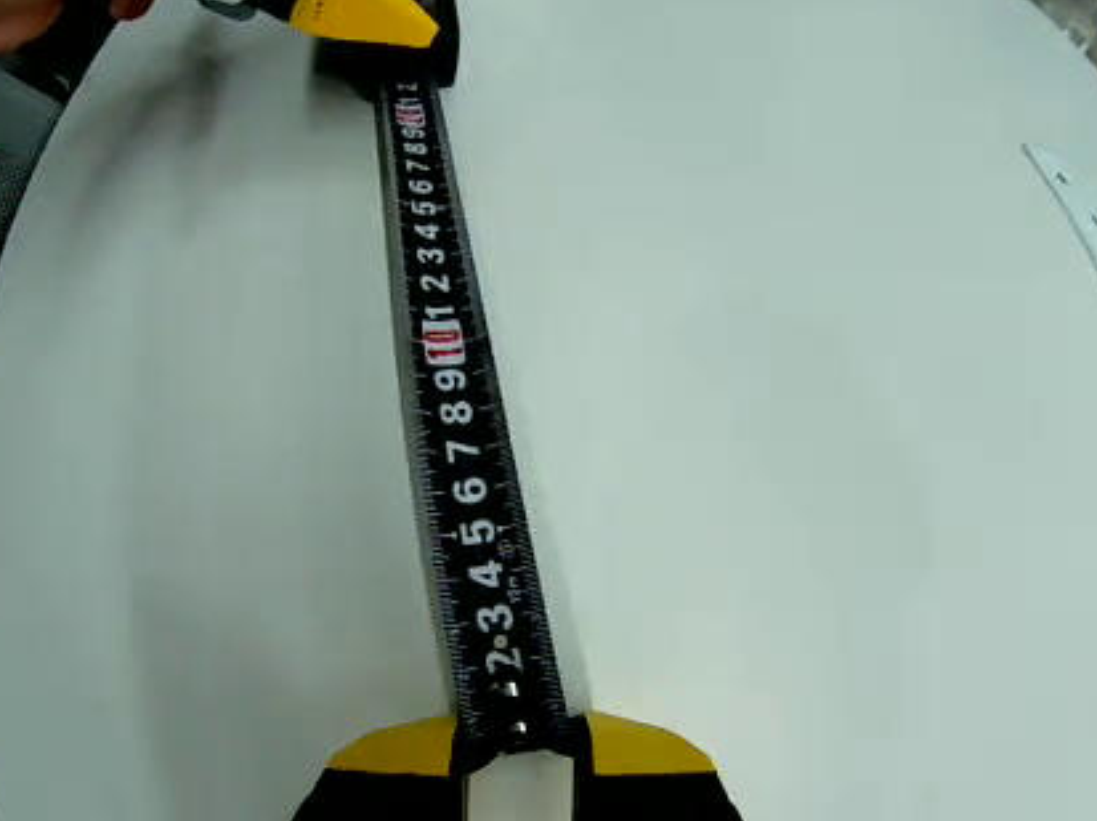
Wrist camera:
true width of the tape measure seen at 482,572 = 22 millimeters
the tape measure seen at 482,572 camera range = 117 millimeters
